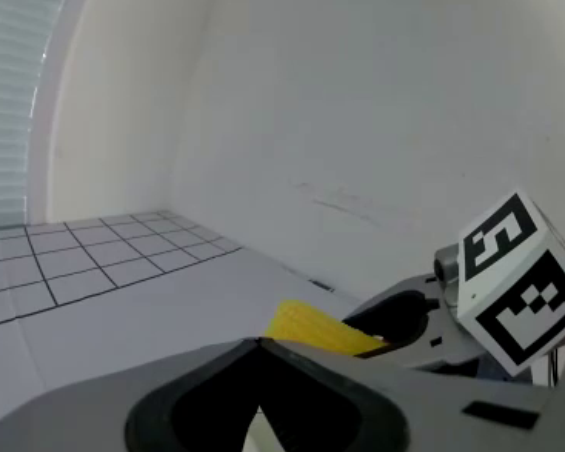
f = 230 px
Q: How far is point (x=222, y=36) from where the picture was taken? Measure in metres.
A: 0.410 meters
Q: how far away is point (x=139, y=222) from the camera in this shot
Measure in metres.
A: 0.393 meters
Q: Could you estimate how far point (x=110, y=145) is from the camera? Measure in metres.
A: 0.336 meters
Q: Depth reading at point (x=427, y=352)? Measure in metres.
A: 0.131 meters
Q: For my depth test, please say which of point (x=382, y=82) and point (x=250, y=120) is the farther object.
A: point (x=250, y=120)
Q: Looking at this photo, what's the depth of point (x=299, y=191)? Measure in metres.
A: 0.390 meters
